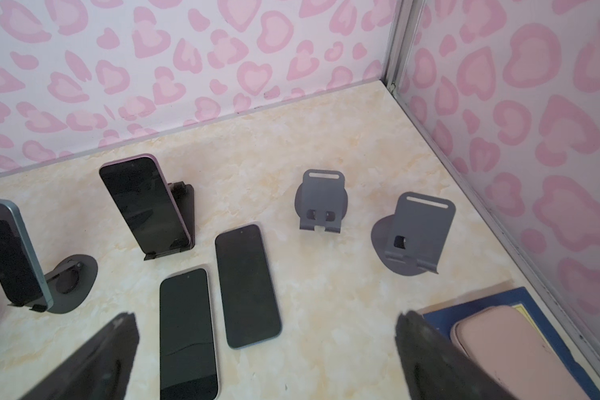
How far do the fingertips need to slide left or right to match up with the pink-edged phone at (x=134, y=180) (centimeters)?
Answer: 16.0 cm left
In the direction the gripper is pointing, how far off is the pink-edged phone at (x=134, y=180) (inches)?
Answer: 9.4 in
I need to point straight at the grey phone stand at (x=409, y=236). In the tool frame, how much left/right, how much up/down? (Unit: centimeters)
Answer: 17.7 cm right; 11.9 cm down
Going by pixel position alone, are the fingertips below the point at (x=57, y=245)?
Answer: yes
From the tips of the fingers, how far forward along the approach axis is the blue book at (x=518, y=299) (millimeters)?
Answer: 148 mm
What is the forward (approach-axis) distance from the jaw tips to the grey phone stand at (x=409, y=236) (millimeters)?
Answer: 193 mm
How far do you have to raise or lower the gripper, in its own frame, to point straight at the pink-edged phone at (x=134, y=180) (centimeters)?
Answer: 7.2 cm down
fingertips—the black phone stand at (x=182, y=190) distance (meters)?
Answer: 0.398 m
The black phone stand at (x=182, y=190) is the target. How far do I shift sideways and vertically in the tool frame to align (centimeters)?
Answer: 13.6 cm left; 14.6 cm down
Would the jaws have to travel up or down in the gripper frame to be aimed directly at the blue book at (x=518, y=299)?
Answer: down
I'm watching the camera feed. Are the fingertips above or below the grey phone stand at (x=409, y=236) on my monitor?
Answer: below
